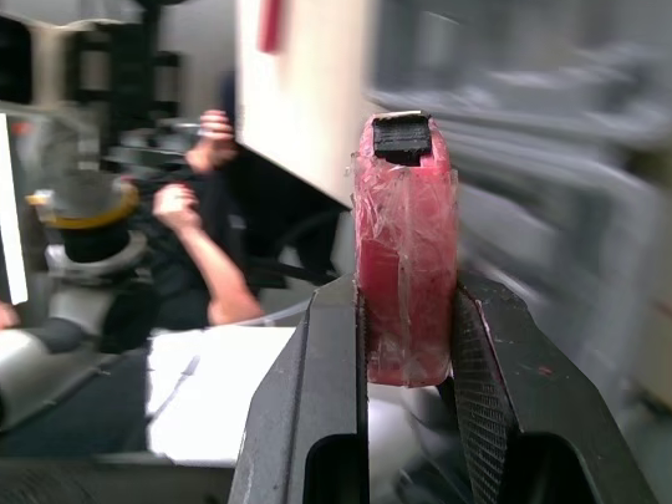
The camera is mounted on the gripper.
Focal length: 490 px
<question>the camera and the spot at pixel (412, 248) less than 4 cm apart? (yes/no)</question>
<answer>no</answer>
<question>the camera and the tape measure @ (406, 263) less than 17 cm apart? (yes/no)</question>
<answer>yes</answer>
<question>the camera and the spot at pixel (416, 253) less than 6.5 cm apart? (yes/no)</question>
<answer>no</answer>
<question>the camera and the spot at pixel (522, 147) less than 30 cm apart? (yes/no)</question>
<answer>yes</answer>
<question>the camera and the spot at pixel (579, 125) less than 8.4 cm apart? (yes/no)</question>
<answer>no</answer>
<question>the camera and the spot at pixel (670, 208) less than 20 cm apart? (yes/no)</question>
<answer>yes</answer>
